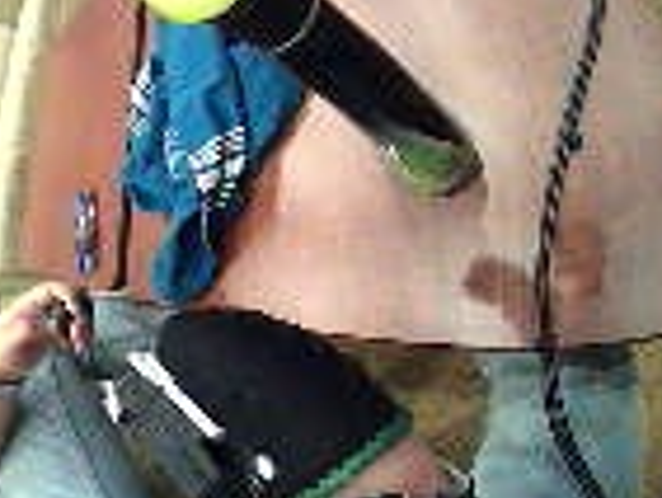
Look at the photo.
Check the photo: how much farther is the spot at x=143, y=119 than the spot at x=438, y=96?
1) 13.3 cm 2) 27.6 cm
1

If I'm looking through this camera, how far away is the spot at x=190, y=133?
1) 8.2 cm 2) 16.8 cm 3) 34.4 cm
3

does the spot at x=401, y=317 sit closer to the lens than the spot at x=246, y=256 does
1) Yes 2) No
1

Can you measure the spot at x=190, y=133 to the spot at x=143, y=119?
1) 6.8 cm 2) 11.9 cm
2

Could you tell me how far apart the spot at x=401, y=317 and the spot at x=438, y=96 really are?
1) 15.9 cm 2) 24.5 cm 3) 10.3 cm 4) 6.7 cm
1

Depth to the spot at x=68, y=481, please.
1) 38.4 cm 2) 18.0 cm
1

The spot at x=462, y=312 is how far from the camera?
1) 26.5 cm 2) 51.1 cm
1

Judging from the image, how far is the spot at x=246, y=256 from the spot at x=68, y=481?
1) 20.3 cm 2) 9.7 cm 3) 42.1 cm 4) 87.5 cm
3

